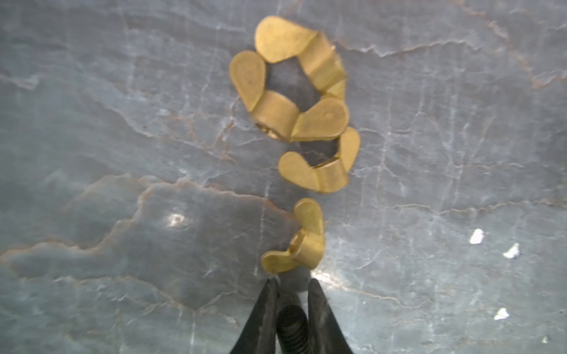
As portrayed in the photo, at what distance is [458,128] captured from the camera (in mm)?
91

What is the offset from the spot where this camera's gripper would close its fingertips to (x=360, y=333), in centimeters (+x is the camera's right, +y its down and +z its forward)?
(3.7, 2.8, 0.8)

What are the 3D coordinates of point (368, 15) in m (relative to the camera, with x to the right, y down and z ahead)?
(0.031, -0.057, 0.076)

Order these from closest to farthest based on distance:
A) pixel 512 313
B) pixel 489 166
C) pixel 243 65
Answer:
pixel 243 65 < pixel 489 166 < pixel 512 313

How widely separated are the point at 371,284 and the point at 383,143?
0.215 feet

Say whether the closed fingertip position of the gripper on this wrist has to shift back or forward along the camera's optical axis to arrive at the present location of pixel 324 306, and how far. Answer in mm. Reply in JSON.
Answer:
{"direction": "back", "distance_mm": 21}

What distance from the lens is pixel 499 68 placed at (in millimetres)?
88

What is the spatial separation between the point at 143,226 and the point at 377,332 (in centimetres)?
12.3

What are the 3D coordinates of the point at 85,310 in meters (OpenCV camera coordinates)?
(-0.082, 0.052, 0.080)

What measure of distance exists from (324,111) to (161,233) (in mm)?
77

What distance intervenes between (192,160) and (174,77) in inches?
1.10

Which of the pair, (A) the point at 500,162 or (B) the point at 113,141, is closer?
(B) the point at 113,141

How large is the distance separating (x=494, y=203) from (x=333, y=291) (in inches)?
3.65

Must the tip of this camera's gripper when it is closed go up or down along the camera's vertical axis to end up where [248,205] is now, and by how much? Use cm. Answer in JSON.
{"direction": "up", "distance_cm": 3.8}

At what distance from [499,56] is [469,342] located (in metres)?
0.147

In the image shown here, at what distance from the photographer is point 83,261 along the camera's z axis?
7.7 centimetres

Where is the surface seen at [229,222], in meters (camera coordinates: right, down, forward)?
(-0.025, 0.019, 0.082)

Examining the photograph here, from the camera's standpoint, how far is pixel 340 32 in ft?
0.248

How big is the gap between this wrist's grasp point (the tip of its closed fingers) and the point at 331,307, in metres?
0.024

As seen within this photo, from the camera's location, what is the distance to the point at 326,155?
8.3 cm

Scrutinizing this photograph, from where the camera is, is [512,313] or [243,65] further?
[512,313]

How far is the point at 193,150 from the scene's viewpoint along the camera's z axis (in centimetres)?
7.5

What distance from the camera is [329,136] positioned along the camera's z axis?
7.3 cm

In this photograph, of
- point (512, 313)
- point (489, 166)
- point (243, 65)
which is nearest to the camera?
point (243, 65)

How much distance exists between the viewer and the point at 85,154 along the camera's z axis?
0.231 feet

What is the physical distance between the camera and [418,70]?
3.26 inches
